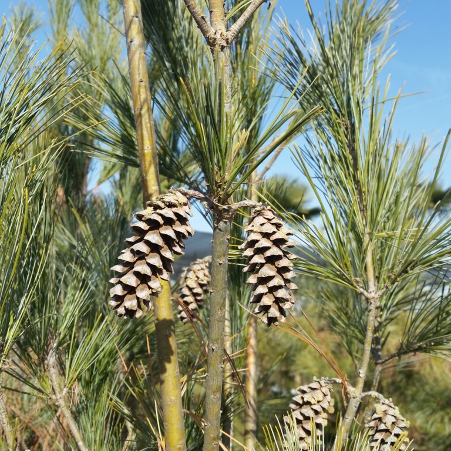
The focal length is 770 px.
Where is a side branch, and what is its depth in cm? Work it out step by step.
Pixel: (62, 399)
Edge pixels: (50, 348), (81, 450)
Span in pixels = √((81 − 50)² + (450 − 348)²) = 107 px
Actual span ≈ 12.4 cm
Depth = focal length × actual span ÷ span in pixels = 770 × 12.4 ÷ 107 = 89.2 cm
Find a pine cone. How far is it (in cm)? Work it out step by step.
Pixel: (150, 253)
Edge pixels: (120, 316), (179, 192)
Span in pixels = √((179 − 120)² + (316 − 192)²) = 137 px
Actual span ≈ 12.3 cm
Depth = focal length × actual span ÷ span in pixels = 770 × 12.3 ÷ 137 = 69.1 cm
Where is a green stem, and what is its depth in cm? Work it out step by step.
Pixel: (367, 344)
Edge pixels: (346, 437), (369, 233)
Span in pixels = √((369 − 346)² + (437 − 233)²) = 205 px
Actual span ≈ 23.5 cm
Depth = focal length × actual span ÷ span in pixels = 770 × 23.5 ÷ 205 = 88.3 cm
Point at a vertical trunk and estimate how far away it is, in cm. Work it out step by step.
Pixel: (217, 257)
Edge pixels: (214, 447), (221, 0)
Span in pixels = √((221 − 214)² + (447 − 0)²) = 447 px
Actual span ≈ 42.5 cm
Depth = focal length × actual span ÷ span in pixels = 770 × 42.5 ÷ 447 = 73.2 cm
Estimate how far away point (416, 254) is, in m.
0.86
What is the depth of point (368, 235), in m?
0.89
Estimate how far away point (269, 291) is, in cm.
72.7
